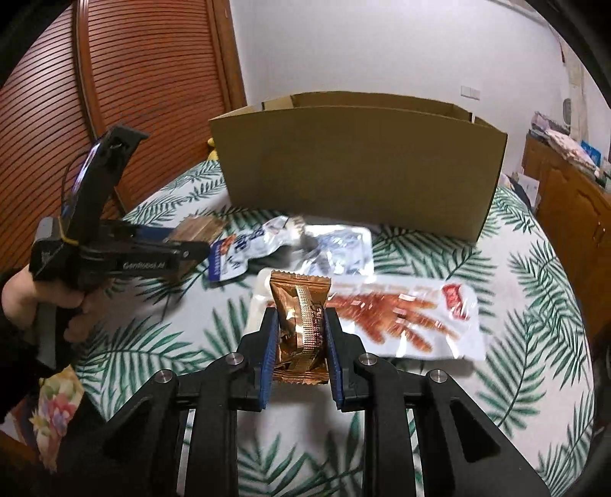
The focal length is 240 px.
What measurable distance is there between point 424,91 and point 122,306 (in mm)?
2054

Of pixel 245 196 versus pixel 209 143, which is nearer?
pixel 245 196

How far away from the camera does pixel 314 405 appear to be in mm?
119

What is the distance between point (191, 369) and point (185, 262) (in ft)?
0.347

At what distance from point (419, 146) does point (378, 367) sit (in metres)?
0.178

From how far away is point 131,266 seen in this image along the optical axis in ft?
0.439

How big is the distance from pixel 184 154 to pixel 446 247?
99.4cm

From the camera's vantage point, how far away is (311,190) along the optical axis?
0.244 metres

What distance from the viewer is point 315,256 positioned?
0.649ft

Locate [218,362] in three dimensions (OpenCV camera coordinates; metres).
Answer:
(-0.029, 0.039, 0.075)

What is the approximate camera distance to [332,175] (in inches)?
8.74

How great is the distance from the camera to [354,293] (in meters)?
0.159

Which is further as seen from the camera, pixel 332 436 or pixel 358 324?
pixel 358 324

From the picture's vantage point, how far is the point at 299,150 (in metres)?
0.214

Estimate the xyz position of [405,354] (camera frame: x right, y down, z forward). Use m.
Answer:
(0.064, 0.060, 0.121)

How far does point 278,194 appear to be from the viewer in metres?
0.264

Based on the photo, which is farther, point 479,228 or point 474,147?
point 479,228

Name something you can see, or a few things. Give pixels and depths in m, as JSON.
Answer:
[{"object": "open brown cardboard box", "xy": [359, 164], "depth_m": 0.203}]
